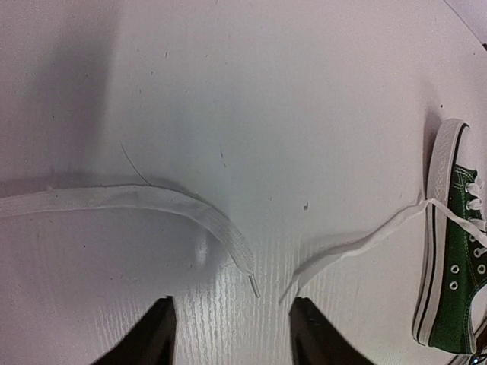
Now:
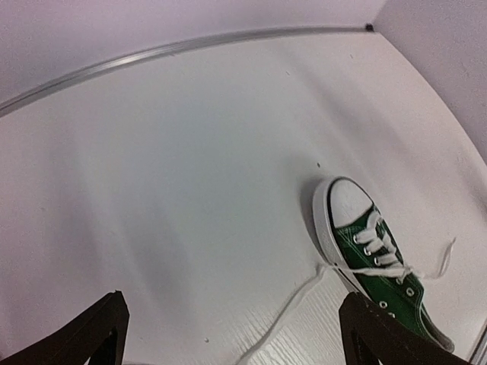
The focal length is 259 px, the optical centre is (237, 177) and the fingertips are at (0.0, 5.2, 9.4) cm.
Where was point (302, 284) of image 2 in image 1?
[405, 207]
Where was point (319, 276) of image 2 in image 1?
[419, 206]
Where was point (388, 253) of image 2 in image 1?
[481, 219]
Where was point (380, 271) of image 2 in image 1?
[475, 231]
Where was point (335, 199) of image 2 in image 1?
[464, 140]
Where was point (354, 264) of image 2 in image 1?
[454, 209]
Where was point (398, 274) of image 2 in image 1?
[482, 244]
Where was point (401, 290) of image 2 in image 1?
[473, 264]
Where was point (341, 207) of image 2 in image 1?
[466, 150]
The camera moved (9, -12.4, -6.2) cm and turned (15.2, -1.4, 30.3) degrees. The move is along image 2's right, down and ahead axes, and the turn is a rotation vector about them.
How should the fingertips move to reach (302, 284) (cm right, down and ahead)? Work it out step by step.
In image 1: (405, 207)
Lens distortion: too large to triangulate
Depth by eye: about 25.7 cm
Right of the camera: about 7.0 cm
Down from the camera: about 11.5 cm
From the fingertips = (right, down, depth) - fingertips = (7.0, 11.5, 25.7) - (0.0, 5.2, 9.4) = (7.0, 6.3, 16.3) cm
Would closing now pinch that exact spot? no
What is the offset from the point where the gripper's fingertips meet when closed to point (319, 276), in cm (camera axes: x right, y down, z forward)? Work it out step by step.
In image 1: (419, 206)
Lens distortion: too large to triangulate
Depth by eye: about 26.5 cm
Right of the camera: about 9.2 cm
Down from the camera: about 10.9 cm
From the fingertips = (right, down, depth) - fingertips = (9.2, 10.9, 26.5) - (0.0, 5.2, 9.4) = (9.2, 5.7, 17.1) cm
Would closing now pinch that exact spot? no
